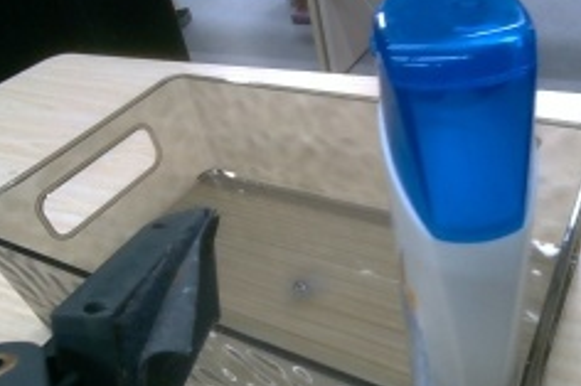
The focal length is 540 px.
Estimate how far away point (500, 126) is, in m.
0.102
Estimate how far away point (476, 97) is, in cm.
10.0
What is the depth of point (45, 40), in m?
1.207
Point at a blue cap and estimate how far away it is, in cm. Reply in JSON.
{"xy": [456, 38], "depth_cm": 10.1}
